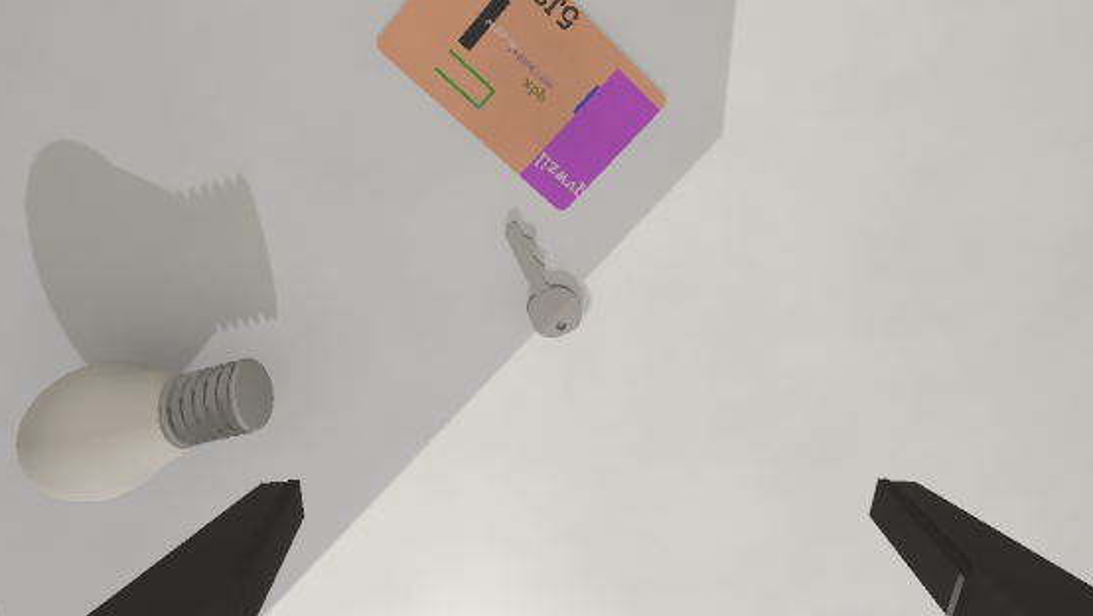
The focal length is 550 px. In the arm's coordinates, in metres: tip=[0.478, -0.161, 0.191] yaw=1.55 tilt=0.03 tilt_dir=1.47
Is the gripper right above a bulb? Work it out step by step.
Bulb: pixel (133, 423)
Spot straight below the gripper: (535, 223)
Error right in the image: about -0.132 m
Error up in the image: about -0.056 m
Image right, in the arm's axes = (cos(yaw), sin(yaw)) = (cos(1.55), sin(1.55)) = (0.021, 1.000)
Image up, in the arm's axes = (-sin(yaw), cos(yaw)) = (-1.000, 0.021)
Move = error right * image right + error up * image up = -0.132 * (0.021, 1.000) + (-0.056) * (-1.000, 0.021) = (0.053, -0.133) m
Goal = tip + move = (0.478, -0.161) + (0.053, -0.133) = (0.531, -0.294) m
Length of the move = sqrt(0.053^2 + (-0.133)^2) = 0.143 m
Lined up (within 0.02 m)? 0.143 >= 0.02, so no
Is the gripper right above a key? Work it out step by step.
Key: pixel (545, 295)
Spot straight below the gripper: (535, 223)
Error right in the image: about 0.005 m
Error up in the image: about -0.028 m
Image right, in the arm's axes = (cos(yaw), sin(yaw)) = (cos(1.55), sin(1.55)) = (0.021, 1.000)
Image up, in the arm's axes = (-sin(yaw), cos(yaw)) = (-1.000, 0.021)
Move = error right * image right + error up * image up = 0.005 * (0.021, 1.000) + (-0.028) * (-1.000, 0.021) = (0.028, 0.004) m
Goal = tip + move = (0.478, -0.161) + (0.028, 0.004) = (0.506, -0.157) m
Length of the move = sqrt(0.028^2 + 0.004^2) = 0.028 m
Lined up (within 0.02 m)? 0.028 >= 0.02, so no
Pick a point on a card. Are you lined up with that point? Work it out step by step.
Card: pixel (519, 64)
Spot straight below the gripper: (535, 223)
Error right in the image: about -0.005 m
Error up in the image: about 0.056 m
Image right, in the arm's axes = (cos(yaw), sin(yaw)) = (cos(1.55), sin(1.55)) = (0.021, 1.000)
Image up, in the arm's axes = (-sin(yaw), cos(yaw)) = (-1.000, 0.021)
Move = error right * image right + error up * image up = -0.005 * (0.021, 1.000) + 0.056 * (-1.000, 0.021) = (-0.056, -0.004) m
Goal = tip + move = (0.478, -0.161) + (-0.056, -0.004) = (0.422, -0.165) m
Length of the move = sqrt((-0.056)^2 + (-0.004)^2) = 0.056 m
Lined up (within 0.02 m)? 0.056 >= 0.02, so no
